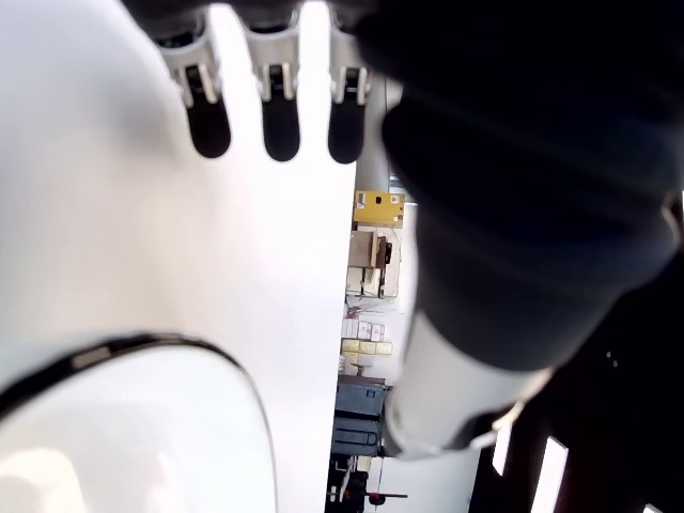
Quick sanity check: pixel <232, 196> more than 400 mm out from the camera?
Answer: No
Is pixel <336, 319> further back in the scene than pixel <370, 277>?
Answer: No
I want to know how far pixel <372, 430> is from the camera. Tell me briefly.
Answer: Around 3212 mm.
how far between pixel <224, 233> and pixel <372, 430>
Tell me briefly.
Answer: Estimated: 3317 mm.
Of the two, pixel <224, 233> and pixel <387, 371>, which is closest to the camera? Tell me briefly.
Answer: Pixel <224, 233> is nearer the lens.
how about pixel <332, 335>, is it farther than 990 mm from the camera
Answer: No
